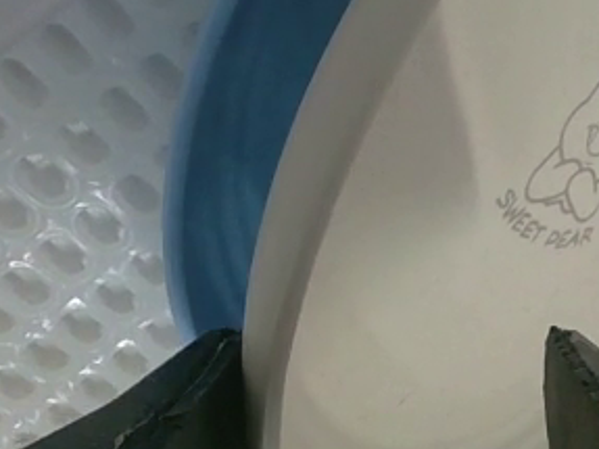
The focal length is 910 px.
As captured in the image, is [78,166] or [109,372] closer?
[78,166]

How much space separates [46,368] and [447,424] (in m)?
0.085

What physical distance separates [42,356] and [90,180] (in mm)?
43

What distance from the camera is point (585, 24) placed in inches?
6.03

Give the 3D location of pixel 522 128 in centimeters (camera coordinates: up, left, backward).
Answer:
(1.7, -4.0, -15.8)

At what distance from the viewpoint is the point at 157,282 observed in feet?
0.639

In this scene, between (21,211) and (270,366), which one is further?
(21,211)

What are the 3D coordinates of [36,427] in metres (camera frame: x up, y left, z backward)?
(-0.044, 0.057, -0.205)

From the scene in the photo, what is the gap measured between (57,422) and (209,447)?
0.333 ft

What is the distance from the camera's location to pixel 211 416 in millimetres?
118

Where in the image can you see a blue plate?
[230,105]

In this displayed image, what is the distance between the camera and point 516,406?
192 millimetres

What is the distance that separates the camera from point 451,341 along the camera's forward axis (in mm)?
173

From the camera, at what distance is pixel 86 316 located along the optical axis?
7.63 inches

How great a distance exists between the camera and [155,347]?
0.205 meters

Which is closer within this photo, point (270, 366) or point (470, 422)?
point (270, 366)

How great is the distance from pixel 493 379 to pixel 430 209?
5.0 cm

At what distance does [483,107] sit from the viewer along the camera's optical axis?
0.149 m
